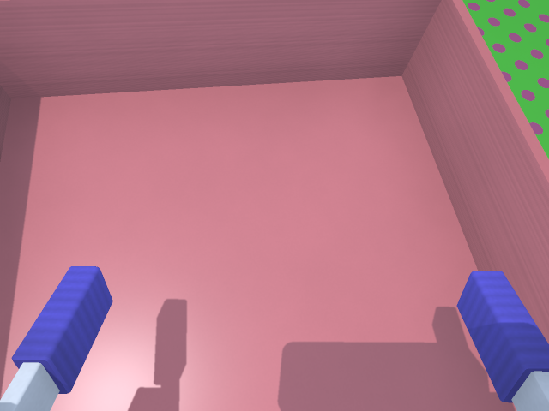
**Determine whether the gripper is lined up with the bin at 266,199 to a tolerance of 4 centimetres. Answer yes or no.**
yes

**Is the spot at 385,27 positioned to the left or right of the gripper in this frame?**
Relative to the end effector, the spot at 385,27 falls on the right.

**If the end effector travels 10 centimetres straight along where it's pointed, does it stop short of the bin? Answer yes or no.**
no

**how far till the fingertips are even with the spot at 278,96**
In the pointing direction, the distance still to close between the jaws and the spot at 278,96 is 12.6 centimetres.

